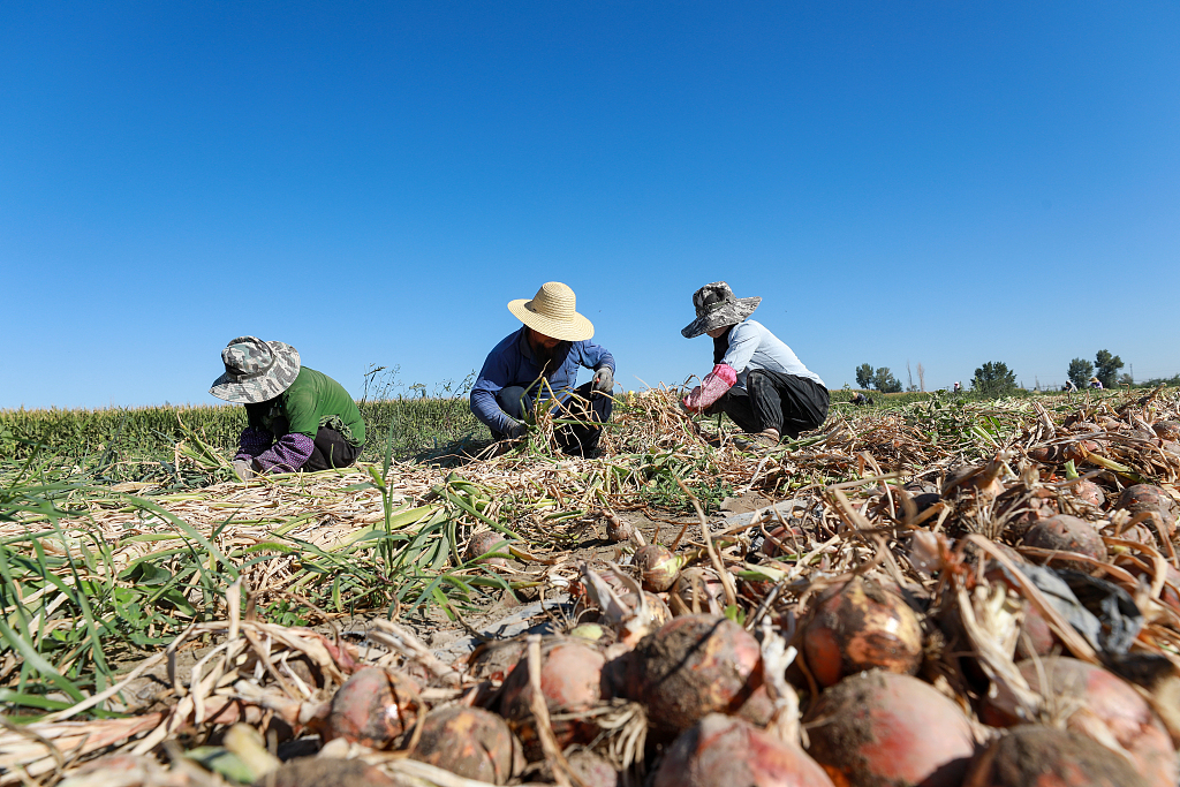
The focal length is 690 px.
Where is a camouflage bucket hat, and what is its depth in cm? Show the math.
Pixel: (255, 371)
Edge pixels: (209, 390), (297, 355)
Apparent size = √((297 - 209)² + (390 - 355)²) = 95 px
Actual size ≈ 41.5 cm
Depth = focal length · actual size / apparent size = 690 · 41.5 / 95 = 301.4 cm
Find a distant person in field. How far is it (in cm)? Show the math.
Pixel: (546, 373)
Edge pixels: (549, 282), (559, 446)
Apparent size = √((559 - 549)² + (446 - 282)²) = 164 px
Actual size ≈ 77.5 cm
Depth = focal length · actual size / apparent size = 690 · 77.5 / 164 = 326.1 cm
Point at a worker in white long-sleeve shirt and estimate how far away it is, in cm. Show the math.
Pixel: (751, 371)
Edge pixels: (694, 294), (797, 436)
Apparent size = √((797 - 694)² + (436 - 294)²) = 175 px
Actual size ≈ 86.3 cm
Depth = focal length · actual size / apparent size = 690 · 86.3 / 175 = 340.3 cm
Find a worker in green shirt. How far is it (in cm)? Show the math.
Pixel: (287, 410)
Edge pixels: (222, 350), (347, 464)
Apparent size = √((347 - 222)² + (464 - 350)²) = 169 px
Actual size ≈ 76.0 cm
Depth = focal length · actual size / apparent size = 690 · 76.0 / 169 = 310.3 cm
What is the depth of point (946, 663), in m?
1.029
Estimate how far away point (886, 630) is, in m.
1.025
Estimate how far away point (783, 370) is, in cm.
342.9
